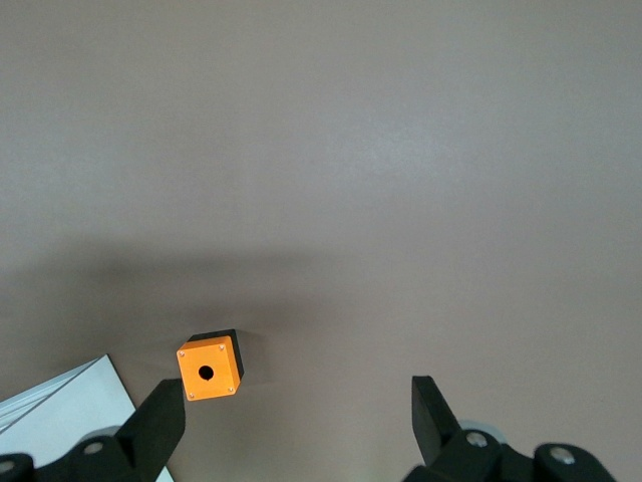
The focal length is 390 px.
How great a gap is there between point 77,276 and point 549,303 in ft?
2.410

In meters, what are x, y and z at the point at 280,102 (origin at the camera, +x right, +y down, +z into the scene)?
(-0.063, -0.203, 0.563)

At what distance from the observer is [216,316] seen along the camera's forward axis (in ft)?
1.992

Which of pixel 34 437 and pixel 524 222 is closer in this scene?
pixel 34 437

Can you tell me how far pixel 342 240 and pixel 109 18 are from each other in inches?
18.22

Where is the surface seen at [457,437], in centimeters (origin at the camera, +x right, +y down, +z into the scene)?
(3.8, 5.5, 10.8)

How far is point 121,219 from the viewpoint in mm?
589

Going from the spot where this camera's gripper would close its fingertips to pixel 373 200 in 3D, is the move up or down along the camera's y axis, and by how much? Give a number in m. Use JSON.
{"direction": "up", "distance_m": 0.123}

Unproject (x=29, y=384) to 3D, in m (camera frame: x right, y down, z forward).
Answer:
(-0.475, 0.228, 0.621)

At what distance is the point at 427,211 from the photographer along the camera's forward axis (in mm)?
582

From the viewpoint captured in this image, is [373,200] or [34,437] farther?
[373,200]

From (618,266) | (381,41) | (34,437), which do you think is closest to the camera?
(34,437)

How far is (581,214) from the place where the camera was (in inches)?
22.79

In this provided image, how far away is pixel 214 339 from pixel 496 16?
618 millimetres

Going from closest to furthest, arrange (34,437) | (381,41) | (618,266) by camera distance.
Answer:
(34,437)
(381,41)
(618,266)

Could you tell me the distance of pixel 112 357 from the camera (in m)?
0.616

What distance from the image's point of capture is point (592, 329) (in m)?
0.602

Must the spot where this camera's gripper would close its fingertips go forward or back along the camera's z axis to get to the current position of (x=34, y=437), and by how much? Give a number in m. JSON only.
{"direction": "forward", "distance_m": 0.270}

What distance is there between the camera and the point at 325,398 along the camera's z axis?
0.624 metres

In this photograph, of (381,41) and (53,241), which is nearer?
(381,41)

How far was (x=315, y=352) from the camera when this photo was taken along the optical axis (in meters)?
0.614

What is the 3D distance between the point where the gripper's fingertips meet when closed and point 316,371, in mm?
477

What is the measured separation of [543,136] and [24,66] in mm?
763

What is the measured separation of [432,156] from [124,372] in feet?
1.928

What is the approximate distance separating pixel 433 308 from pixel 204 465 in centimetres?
45.9

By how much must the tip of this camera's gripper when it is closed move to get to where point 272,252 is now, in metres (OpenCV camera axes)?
(-0.067, -0.045, 0.429)

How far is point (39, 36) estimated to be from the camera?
554 mm
